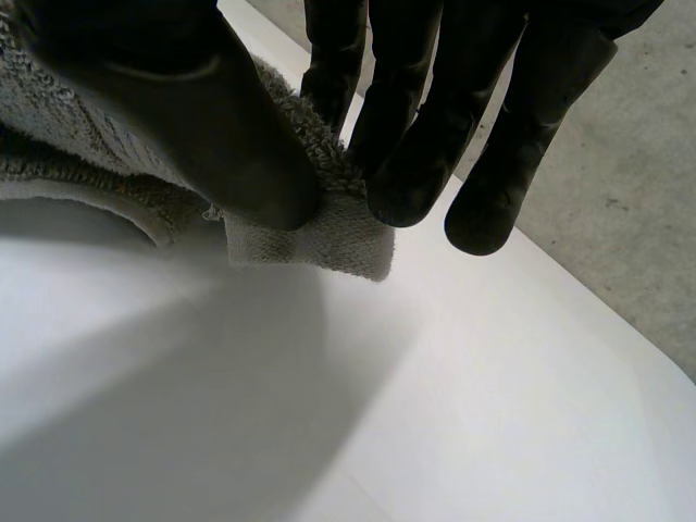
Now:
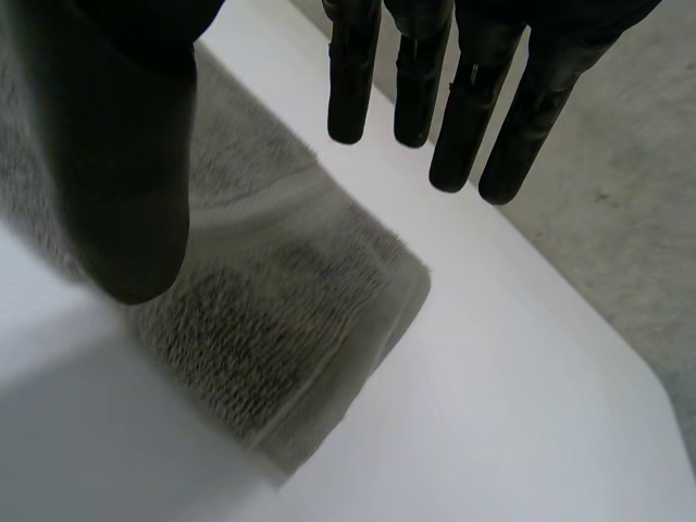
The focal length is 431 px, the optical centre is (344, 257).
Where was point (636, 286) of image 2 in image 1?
[655, 286]
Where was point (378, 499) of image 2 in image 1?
[447, 493]
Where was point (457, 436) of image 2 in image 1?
[508, 433]
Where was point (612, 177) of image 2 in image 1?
[620, 182]
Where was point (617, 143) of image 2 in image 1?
[620, 148]
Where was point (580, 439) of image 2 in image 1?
[623, 436]
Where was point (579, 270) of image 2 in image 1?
[596, 274]
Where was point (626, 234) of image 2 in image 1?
[639, 235]
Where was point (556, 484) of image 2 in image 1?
[608, 478]
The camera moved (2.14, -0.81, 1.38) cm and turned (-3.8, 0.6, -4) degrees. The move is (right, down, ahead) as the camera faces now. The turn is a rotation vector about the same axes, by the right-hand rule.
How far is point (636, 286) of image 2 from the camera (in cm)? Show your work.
Same point in image 1: (655, 286)
Lens distortion: small
Without the rotation = (655, 286) rotated by (3.8, -0.6, 4) degrees = (645, 278)
Shift in x = 645 - 636 = 9 px, too small to triangulate
Depth ≈ 55.5 cm
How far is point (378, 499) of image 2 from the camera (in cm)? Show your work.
Same point in image 1: (447, 493)
Lens distortion: small
Without the rotation = (447, 493) rotated by (3.8, -0.6, 4) degrees = (424, 463)
Shift in x = 424 - 378 = 46 px
Pixels from centre = 424 - 344 = 80 px
Depth = (focal length · move right - pixels from centre · move ahead) / shift = (431 · 2.14 - 80 · 1.38) / 46 = (922.34 - 110.4) / 46 = 811.94 / 46 = 17.7 cm
